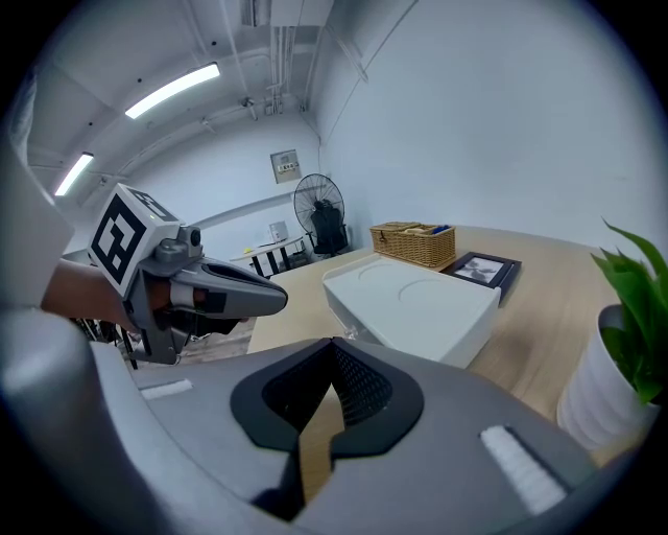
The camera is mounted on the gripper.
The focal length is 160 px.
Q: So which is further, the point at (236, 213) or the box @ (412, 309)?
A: The point at (236, 213).
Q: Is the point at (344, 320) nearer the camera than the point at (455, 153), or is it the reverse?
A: The point at (344, 320).
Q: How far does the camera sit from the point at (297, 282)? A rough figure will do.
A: 52 centimeters.
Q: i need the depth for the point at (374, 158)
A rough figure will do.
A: 127 centimeters.
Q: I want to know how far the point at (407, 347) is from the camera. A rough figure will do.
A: 12 centimeters.
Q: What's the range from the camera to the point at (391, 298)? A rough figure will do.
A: 20 centimeters.
